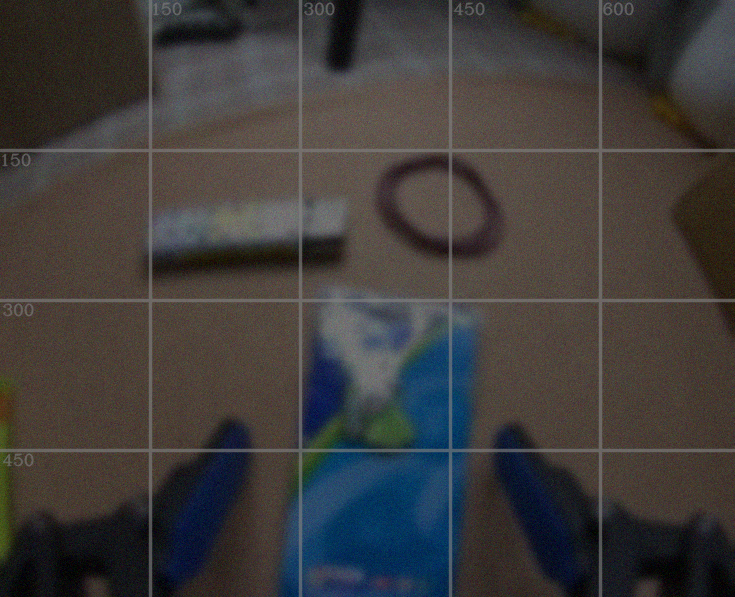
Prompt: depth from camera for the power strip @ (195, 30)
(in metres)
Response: 0.221

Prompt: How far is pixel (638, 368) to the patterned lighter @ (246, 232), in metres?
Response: 0.174

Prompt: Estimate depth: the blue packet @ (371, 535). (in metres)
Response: 0.106

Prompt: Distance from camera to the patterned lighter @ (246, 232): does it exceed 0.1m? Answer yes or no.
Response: Yes.

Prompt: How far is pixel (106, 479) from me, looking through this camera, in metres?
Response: 0.111

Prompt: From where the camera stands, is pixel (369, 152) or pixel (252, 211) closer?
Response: pixel (252, 211)

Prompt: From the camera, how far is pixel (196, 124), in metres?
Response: 0.182

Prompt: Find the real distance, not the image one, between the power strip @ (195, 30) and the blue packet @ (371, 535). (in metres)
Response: 0.322

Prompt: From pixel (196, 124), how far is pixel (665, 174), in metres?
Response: 0.288

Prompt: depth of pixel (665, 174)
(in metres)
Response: 0.197

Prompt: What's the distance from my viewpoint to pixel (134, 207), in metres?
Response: 0.159

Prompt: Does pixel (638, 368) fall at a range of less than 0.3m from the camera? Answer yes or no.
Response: Yes.

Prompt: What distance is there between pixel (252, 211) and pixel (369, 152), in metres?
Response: 0.065

